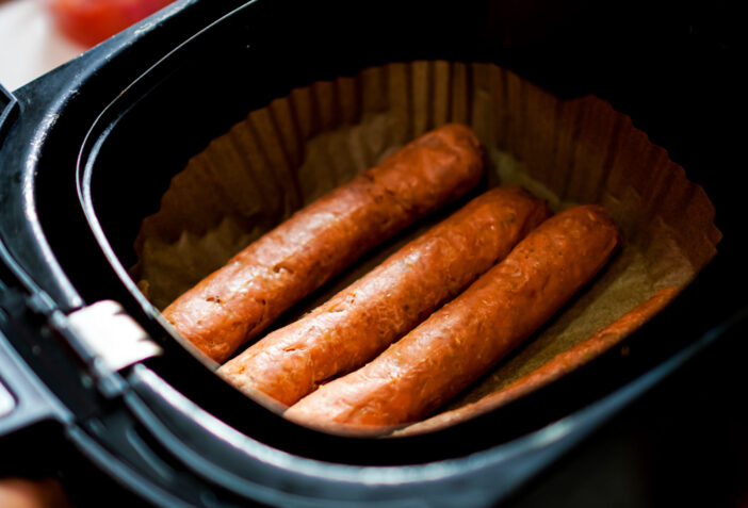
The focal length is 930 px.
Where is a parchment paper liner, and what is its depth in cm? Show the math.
Pixel: (405, 112)
Opposite edges: (175, 176), (708, 197)
Size in the image = √((708 − 175)² + (197 − 176)²) = 533 px
Physical size ≈ 19.2 cm
Depth = focal length × physical size ÷ size in the image = 930 × 19.2 ÷ 533 = 33.5 cm
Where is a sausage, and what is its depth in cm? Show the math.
Pixel: (467, 330)
Opposite edges: (316, 426), (614, 225)
Size in the image = √((614 − 316)² + (426 − 225)²) = 359 px
Physical size ≈ 11.6 cm
Depth = focal length × physical size ÷ size in the image = 930 × 11.6 ÷ 359 = 30.1 cm
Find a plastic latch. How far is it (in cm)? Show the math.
Pixel: (113, 334)
Opposite edges: (75, 311), (149, 357)
Size in the image = √((149 − 75)² + (357 − 311)²) = 87 px
Physical size ≈ 2.2 cm
Depth = focal length × physical size ÷ size in the image = 930 × 2.2 ÷ 87 = 23.5 cm
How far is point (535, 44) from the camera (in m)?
0.309
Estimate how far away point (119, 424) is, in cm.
22.1
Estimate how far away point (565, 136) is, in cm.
33.2
